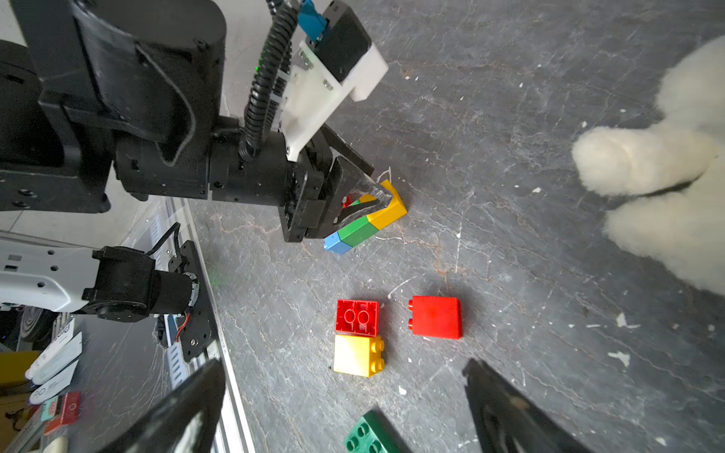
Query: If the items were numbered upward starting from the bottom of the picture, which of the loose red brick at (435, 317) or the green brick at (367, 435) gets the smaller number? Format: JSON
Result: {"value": "the green brick"}
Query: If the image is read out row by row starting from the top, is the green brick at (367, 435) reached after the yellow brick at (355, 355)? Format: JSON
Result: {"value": "yes"}
